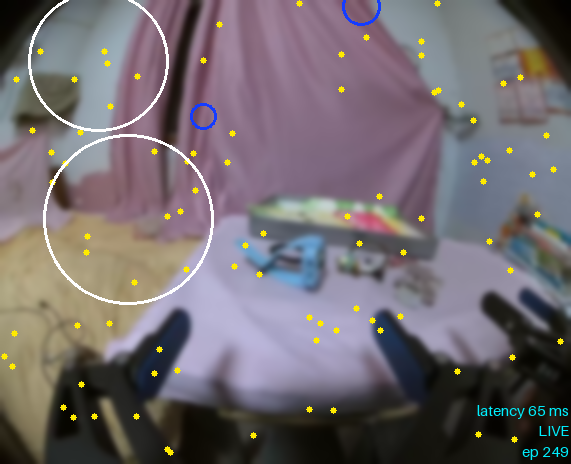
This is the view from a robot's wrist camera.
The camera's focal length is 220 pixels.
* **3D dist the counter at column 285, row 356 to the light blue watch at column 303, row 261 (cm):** 9.8
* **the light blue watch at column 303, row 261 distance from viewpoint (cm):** 21.7
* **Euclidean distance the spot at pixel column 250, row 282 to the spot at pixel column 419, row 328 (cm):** 18.8
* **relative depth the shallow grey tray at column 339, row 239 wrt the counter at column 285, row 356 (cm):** 19.3
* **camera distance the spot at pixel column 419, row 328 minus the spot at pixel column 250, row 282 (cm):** -5.8
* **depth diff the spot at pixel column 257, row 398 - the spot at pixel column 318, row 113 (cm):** -88.1
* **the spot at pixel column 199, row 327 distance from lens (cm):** 16.7
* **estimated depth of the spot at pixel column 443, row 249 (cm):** 40.3
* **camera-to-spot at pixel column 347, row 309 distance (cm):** 20.8
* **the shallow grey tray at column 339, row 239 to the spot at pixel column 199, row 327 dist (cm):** 25.1
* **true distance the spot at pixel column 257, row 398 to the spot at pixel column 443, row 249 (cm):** 48.4
